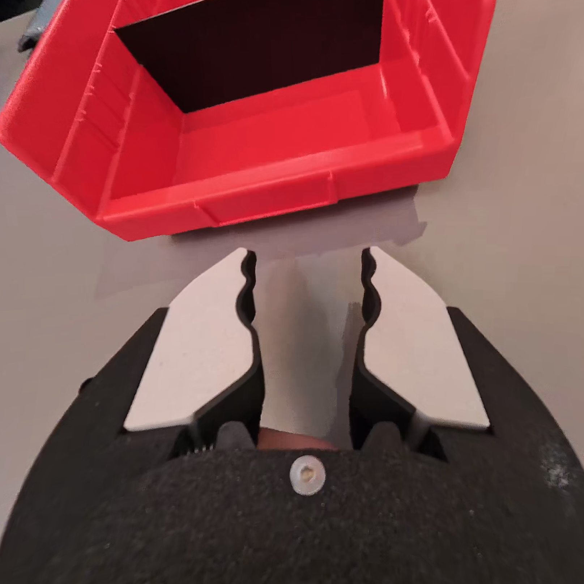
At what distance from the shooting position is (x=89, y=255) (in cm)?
24.5

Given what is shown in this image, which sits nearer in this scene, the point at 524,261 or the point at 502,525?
the point at 502,525

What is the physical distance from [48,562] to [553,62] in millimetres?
335

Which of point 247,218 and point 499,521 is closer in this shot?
point 499,521

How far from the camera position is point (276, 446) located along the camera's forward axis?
154 mm

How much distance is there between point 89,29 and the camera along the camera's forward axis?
0.189 metres

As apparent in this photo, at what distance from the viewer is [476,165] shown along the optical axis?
17.6 centimetres

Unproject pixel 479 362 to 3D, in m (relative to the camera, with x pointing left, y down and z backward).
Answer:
(-0.048, 0.017, -0.071)

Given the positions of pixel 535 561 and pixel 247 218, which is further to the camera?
pixel 247 218

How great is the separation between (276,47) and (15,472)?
33.5 centimetres

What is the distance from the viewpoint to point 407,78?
0.559 feet

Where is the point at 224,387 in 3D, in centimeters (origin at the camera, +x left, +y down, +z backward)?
(1.5, 2.1, -7.0)

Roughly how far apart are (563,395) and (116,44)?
34.5 centimetres

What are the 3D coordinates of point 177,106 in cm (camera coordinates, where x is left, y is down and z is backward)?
(10.3, -17.1, -26.2)

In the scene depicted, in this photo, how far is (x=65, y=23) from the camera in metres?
0.174

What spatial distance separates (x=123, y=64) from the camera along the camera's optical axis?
0.210 m

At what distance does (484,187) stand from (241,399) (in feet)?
0.619

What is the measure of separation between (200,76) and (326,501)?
29.6 cm

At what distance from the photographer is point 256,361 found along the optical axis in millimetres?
76

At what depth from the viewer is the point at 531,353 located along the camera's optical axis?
13.6 cm
